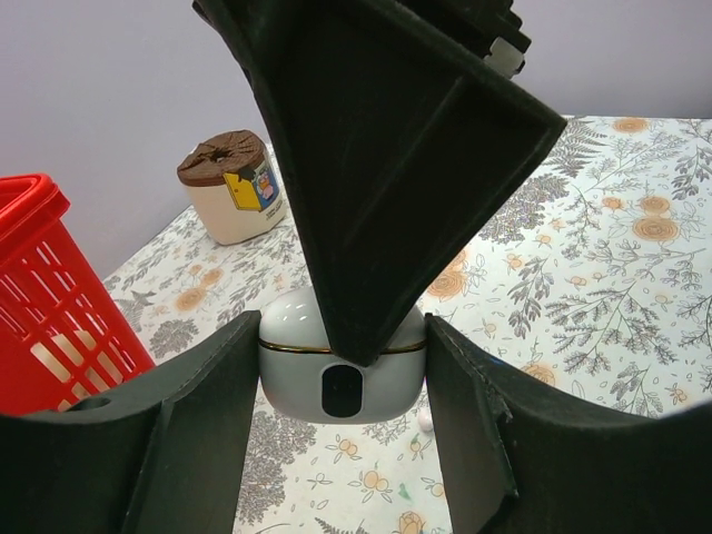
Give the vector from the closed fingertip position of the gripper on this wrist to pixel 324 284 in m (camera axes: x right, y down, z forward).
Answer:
(-0.005, -0.015, -0.036)

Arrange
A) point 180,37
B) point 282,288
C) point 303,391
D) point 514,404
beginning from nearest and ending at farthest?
point 514,404, point 303,391, point 282,288, point 180,37

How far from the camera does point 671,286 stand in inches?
15.31

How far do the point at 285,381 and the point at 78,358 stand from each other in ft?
0.919

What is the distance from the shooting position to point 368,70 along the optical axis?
9.1 cm

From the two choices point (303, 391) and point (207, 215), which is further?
point (207, 215)

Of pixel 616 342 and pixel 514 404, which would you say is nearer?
pixel 514 404

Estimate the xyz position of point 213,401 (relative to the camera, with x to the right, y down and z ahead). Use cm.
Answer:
(-2.9, 2.8, 9.3)

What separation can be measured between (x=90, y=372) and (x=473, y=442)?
1.144 feet

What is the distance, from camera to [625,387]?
1.100 feet

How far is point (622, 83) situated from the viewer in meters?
0.615

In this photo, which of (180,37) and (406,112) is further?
(180,37)

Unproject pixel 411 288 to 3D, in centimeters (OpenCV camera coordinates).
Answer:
(1.6, 0.5, 11.2)

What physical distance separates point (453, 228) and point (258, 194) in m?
0.499

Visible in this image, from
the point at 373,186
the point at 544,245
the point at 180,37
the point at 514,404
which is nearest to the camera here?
the point at 514,404

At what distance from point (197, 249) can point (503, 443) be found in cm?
61.4

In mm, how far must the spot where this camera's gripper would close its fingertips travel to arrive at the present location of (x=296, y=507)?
251

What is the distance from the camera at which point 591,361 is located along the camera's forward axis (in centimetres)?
35.9

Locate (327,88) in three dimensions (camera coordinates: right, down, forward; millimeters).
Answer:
(-4, -39, 93)

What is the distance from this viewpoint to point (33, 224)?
28.3cm

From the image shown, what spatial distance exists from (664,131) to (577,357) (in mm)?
378

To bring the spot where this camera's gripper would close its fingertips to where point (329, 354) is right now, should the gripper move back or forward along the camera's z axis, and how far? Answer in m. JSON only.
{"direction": "back", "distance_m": 0.021}

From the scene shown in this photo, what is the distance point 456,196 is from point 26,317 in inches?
12.39

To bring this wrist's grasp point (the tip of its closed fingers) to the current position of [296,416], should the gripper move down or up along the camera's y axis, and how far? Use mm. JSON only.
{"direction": "down", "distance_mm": 27}

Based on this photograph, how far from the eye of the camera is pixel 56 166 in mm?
588

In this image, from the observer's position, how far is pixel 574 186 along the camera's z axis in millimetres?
520

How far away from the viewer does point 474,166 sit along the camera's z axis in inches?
3.79
